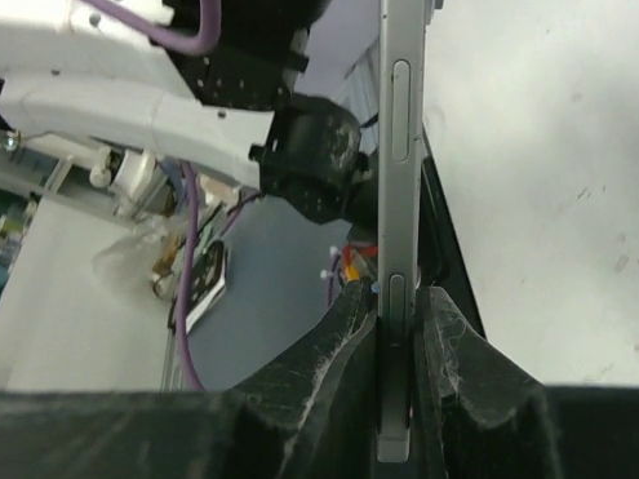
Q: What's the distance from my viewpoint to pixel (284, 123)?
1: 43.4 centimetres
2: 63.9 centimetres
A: 1
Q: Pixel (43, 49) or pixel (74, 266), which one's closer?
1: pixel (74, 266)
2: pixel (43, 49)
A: 2
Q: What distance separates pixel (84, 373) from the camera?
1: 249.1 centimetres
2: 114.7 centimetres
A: 1
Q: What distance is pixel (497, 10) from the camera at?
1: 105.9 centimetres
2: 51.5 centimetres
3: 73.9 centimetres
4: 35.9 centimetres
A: 2
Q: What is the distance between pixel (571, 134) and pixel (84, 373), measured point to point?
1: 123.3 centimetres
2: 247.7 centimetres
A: 2
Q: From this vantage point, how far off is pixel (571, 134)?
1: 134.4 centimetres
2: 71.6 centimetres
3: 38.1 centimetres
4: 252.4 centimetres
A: 3
